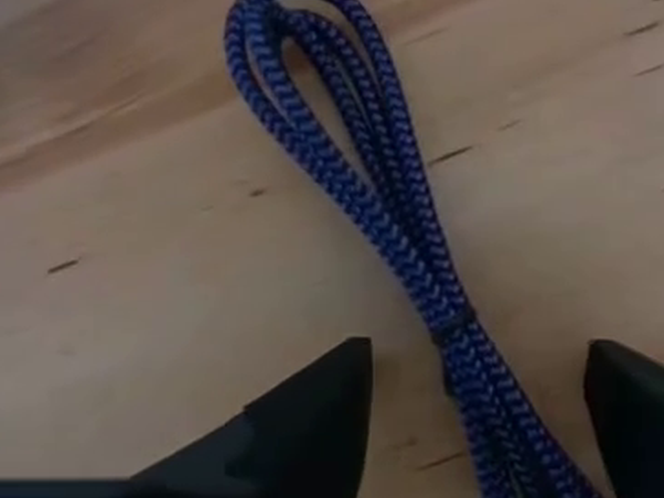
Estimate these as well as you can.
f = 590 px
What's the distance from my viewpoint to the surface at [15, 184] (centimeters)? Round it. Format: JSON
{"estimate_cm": 12}
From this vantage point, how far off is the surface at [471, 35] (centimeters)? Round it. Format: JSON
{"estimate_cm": 10}
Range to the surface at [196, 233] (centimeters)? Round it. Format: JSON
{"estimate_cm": 11}
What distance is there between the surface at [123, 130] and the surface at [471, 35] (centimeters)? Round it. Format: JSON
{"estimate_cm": 7}
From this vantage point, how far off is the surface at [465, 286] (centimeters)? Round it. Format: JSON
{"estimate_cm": 10}
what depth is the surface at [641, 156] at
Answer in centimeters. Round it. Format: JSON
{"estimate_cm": 10}
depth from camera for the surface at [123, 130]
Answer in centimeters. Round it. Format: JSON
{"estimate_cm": 12}
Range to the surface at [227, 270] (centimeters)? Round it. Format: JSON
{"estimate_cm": 11}
